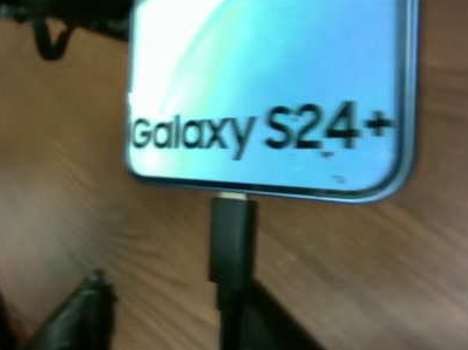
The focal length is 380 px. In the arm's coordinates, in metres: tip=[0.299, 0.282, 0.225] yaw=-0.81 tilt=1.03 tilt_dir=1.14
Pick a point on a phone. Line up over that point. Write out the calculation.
Phone: pixel (273, 28)
Spot straight below the gripper: (348, 336)
Offset right in the picture ≈ 0.038 m, after correcting for the viewing angle (in raw pixels, the point is left of the landing spot)
Offset up in the picture ≈ 0.048 m
Picture right, in the arm's axes = (cos(yaw), sin(yaw)) = (cos(-0.81), sin(-0.81)) = (0.689, -0.724)
Picture up, in the arm's axes = (-sin(yaw), cos(yaw)) = (0.724, 0.689)
Move = offset right × picture right + offset up × picture up = 0.038 × (0.689, -0.724) + 0.048 × (0.724, 0.689) = (0.061, 0.006) m
New position = tip + move = (0.299, 0.282) + (0.061, 0.006) = (0.360, 0.288) m
Length of the move = √(0.061² + 0.006²) = 0.061 m
Already lined up (within 0.02 m)? 0.061 ≥ 0.02, so no
